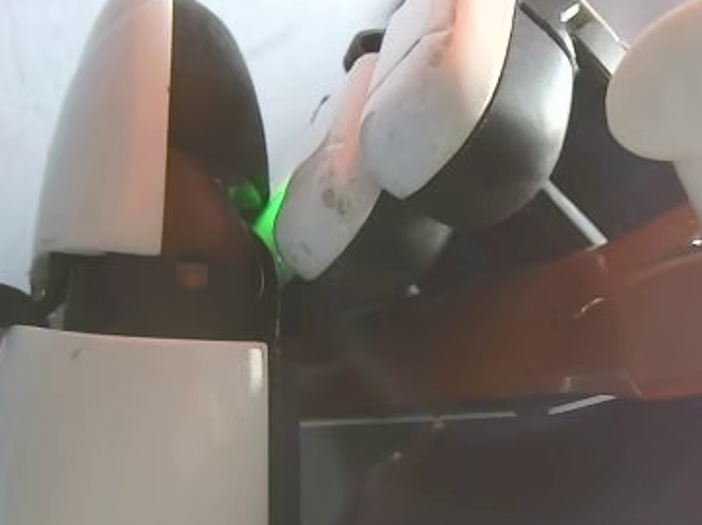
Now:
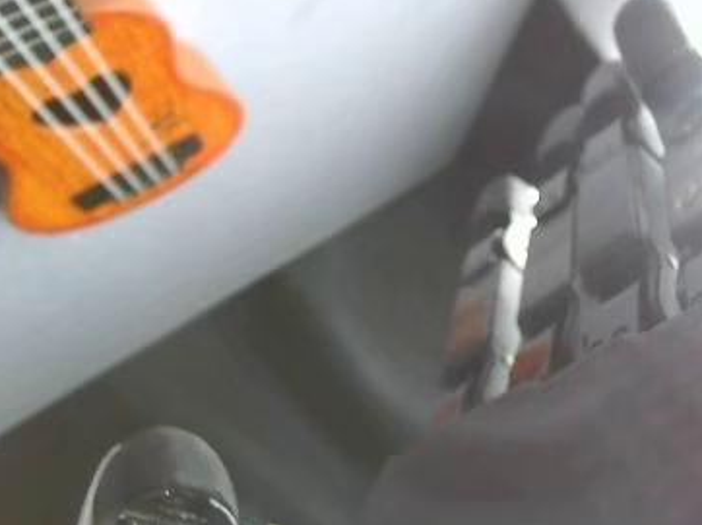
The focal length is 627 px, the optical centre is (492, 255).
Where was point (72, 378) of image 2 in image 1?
out of view
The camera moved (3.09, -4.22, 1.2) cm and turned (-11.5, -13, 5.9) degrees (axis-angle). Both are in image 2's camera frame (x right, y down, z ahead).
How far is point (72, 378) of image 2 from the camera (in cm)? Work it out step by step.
In image 1: out of view, so can't triangulate
Depth ≈ 58.6 cm
